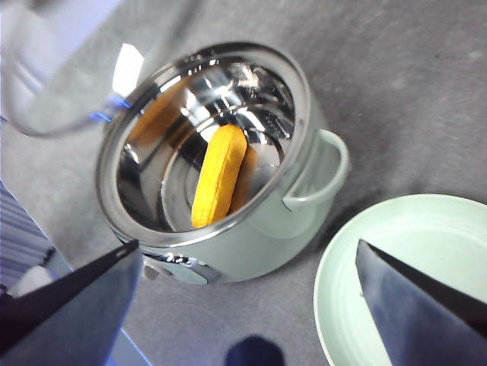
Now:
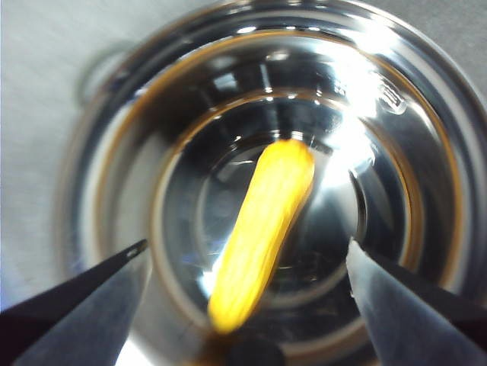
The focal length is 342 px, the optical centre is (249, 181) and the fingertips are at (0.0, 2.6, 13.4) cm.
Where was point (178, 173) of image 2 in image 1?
[176, 163]
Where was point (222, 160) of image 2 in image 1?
[198, 156]
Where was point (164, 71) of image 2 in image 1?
[151, 102]
